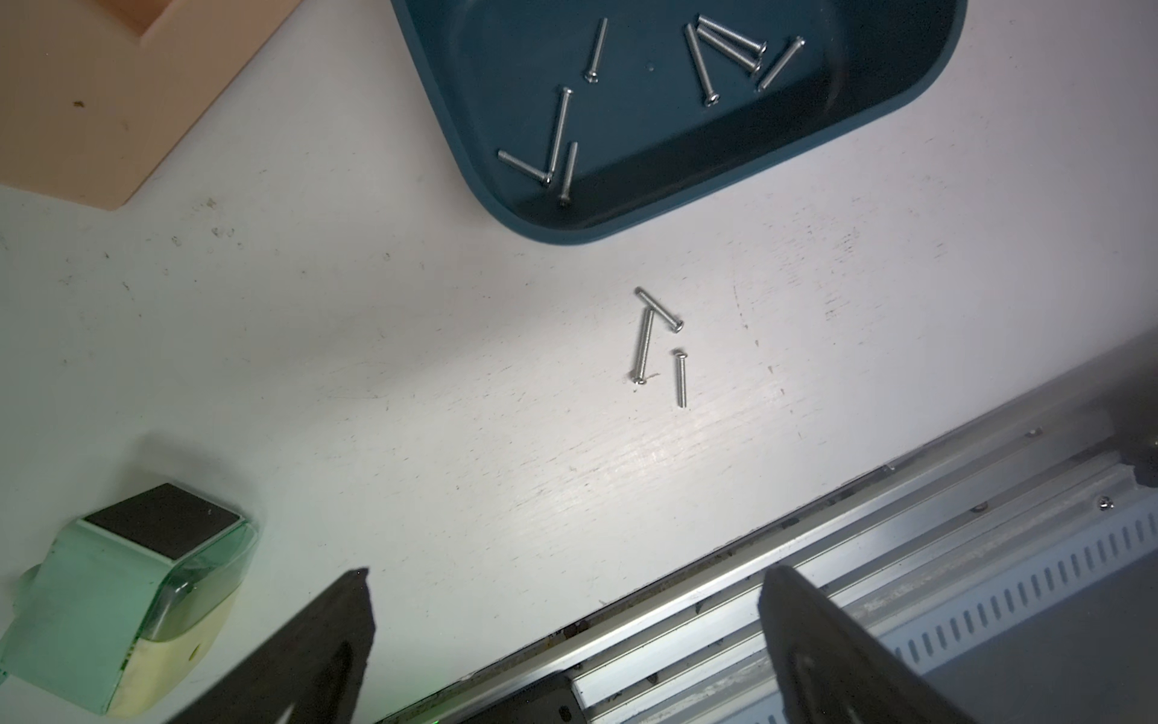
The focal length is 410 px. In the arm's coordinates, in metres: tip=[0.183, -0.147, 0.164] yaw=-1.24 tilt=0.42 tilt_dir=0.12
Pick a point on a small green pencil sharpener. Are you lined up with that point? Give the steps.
Small green pencil sharpener: pixel (130, 592)
Where the gripper would land: (549, 429)
Offset right in the picture: about -0.193 m
Offset up in the picture: about -0.054 m
Picture right, in the arm's axes = (cos(yaw), sin(yaw)) = (cos(-1.24), sin(-1.24)) = (0.325, -0.946)
Picture up, in the arm's axes = (-sin(yaw), cos(yaw)) = (0.946, 0.325)
Move = offset right * picture right + offset up * picture up = -0.193 * (0.325, -0.946) + (-0.054) * (0.946, 0.325) = (-0.114, 0.165) m
Target = tip + move = (0.183, -0.147) + (-0.114, 0.165) = (0.069, 0.018) m
Distance to move = sqrt((-0.114)^2 + 0.165^2) = 0.201 m
Lined up (within 0.02 m)? 0.201 >= 0.02, so no
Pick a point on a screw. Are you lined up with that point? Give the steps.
Screw: pixel (693, 43)
Where the gripper would land: (549, 429)
Offset right in the picture: about 0.086 m
Offset up in the picture: about 0.213 m
Picture right, in the arm's axes = (cos(yaw), sin(yaw)) = (cos(-1.24), sin(-1.24)) = (0.325, -0.946)
Picture up, in the arm's axes = (-sin(yaw), cos(yaw)) = (0.946, 0.325)
Move = offset right * picture right + offset up * picture up = 0.086 * (0.325, -0.946) + 0.213 * (0.946, 0.325) = (0.229, -0.012) m
Target = tip + move = (0.183, -0.147) + (0.229, -0.012) = (0.412, -0.159) m
Distance to move = sqrt(0.229^2 + (-0.012)^2) = 0.229 m
Lined up (within 0.02 m)? 0.229 >= 0.02, so no
